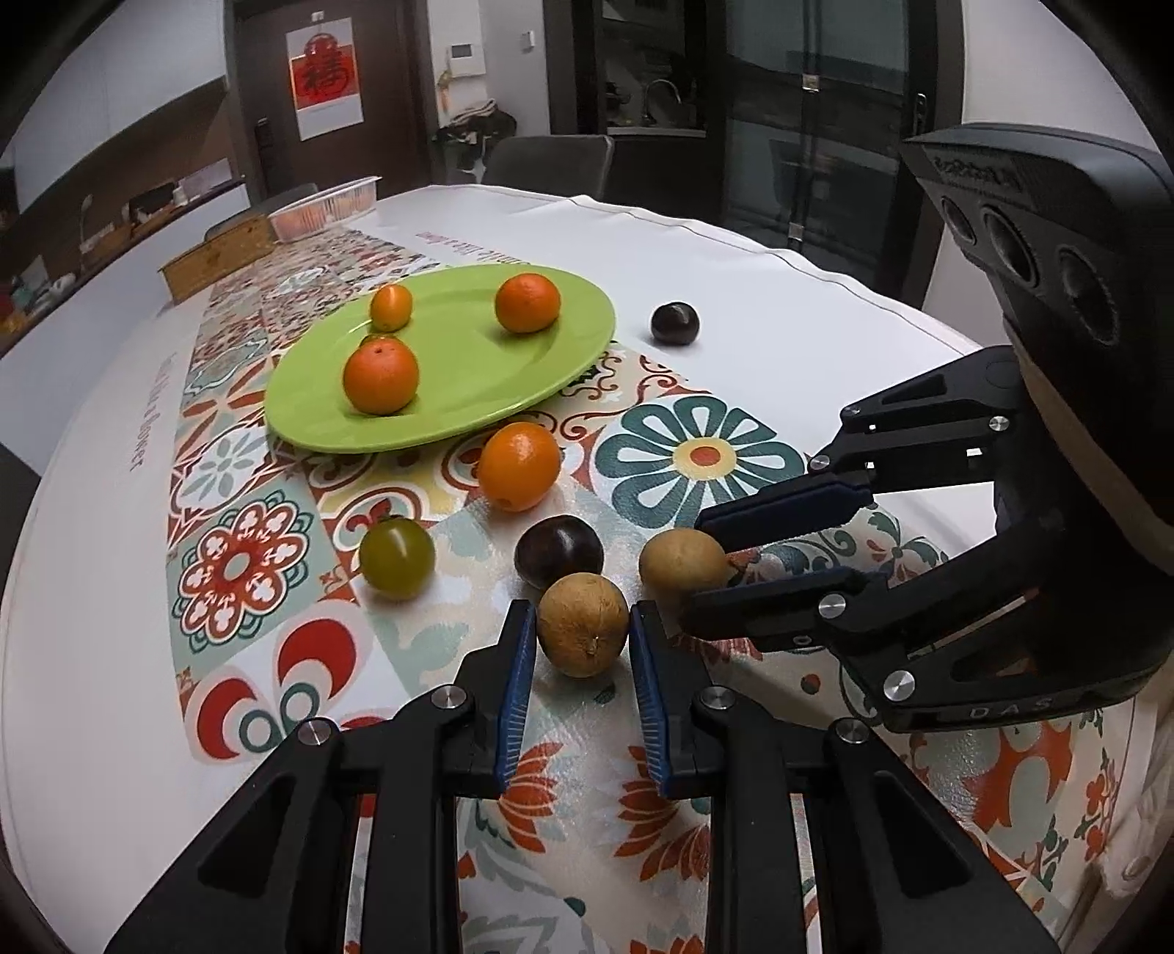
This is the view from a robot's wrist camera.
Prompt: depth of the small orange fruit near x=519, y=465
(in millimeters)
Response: ~160 millimeters

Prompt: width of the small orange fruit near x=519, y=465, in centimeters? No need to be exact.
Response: ~3 centimeters

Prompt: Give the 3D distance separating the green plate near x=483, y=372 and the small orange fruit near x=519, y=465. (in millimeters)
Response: ~102 millimeters

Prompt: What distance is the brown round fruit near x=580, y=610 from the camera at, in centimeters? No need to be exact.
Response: ~11 centimeters

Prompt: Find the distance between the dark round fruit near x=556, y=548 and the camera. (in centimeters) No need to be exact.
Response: ~14 centimeters

